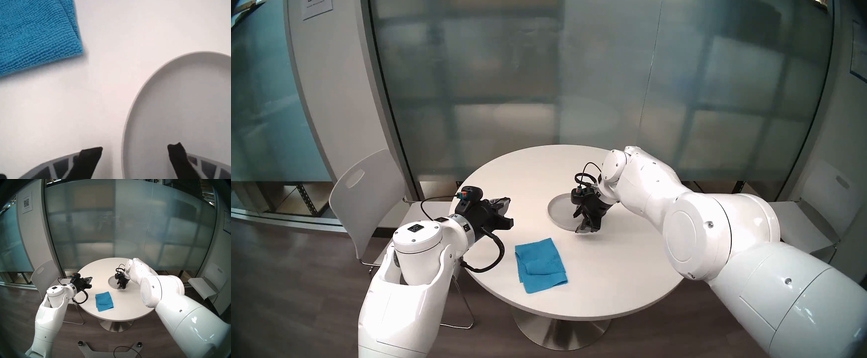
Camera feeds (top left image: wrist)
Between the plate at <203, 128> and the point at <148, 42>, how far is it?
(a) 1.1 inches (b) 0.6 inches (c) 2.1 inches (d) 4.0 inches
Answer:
d
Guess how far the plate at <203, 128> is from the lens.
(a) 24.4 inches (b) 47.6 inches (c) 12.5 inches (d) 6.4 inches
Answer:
d
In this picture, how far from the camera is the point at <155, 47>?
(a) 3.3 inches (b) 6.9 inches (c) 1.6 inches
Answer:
b
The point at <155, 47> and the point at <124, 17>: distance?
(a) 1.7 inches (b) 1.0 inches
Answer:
a
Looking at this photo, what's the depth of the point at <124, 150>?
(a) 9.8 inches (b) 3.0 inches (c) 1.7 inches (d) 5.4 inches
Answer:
d
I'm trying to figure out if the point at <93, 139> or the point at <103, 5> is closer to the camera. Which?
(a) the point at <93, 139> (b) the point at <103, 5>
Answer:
a
